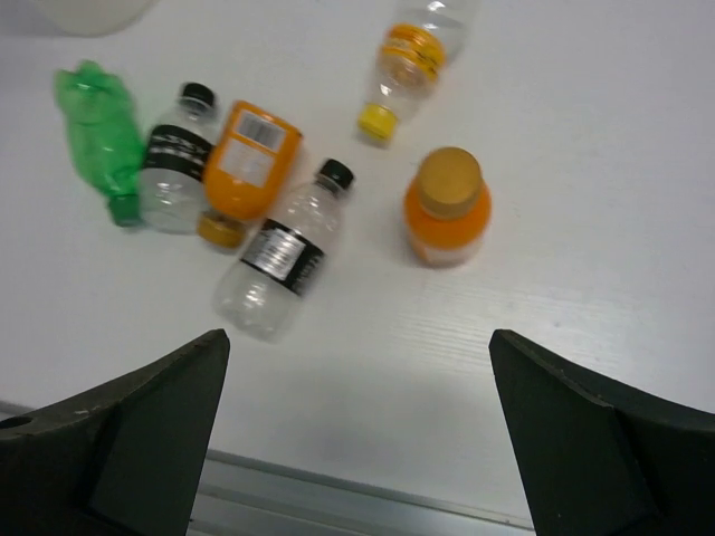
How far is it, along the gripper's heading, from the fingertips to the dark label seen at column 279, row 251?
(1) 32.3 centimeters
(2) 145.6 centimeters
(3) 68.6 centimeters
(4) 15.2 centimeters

(4) 15.2 centimeters

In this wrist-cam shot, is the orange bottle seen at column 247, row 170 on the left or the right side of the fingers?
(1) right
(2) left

(2) left

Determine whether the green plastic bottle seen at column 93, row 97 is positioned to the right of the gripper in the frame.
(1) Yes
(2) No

(2) No

